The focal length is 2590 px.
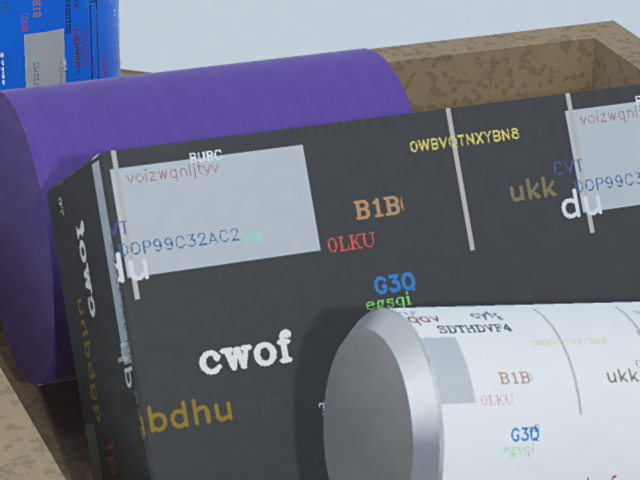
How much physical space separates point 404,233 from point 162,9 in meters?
2.75

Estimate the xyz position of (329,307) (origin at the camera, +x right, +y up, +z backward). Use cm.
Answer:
(0.2, -1.6, -61.1)

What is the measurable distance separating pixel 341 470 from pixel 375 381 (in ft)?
0.09

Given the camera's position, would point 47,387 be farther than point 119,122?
Yes

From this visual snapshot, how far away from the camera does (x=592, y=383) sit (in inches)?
21.14

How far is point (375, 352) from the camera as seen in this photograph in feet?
1.77

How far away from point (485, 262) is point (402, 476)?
0.11 metres

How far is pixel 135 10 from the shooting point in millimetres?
3343

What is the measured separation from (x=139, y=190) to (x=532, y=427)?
0.12 metres

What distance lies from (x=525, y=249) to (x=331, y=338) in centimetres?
5.5

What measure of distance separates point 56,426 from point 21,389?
2.6 cm

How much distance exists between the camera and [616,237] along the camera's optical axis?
63.7 centimetres

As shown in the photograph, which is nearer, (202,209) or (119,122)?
(202,209)

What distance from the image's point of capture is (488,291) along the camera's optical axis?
62.4 cm

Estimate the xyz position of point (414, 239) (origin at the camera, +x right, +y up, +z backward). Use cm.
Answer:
(2.3, 0.0, -62.0)

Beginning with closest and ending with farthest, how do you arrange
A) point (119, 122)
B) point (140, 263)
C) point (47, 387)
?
point (140, 263) < point (119, 122) < point (47, 387)

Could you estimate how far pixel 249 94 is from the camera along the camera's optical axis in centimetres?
70.7

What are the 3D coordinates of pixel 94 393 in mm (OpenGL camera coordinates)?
(-55, -38, -633)

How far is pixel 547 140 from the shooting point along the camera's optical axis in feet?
2.08

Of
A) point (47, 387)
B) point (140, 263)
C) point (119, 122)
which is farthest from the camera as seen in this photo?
point (47, 387)

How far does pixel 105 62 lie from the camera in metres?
0.84

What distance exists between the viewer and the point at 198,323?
0.60 m

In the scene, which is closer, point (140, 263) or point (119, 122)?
point (140, 263)
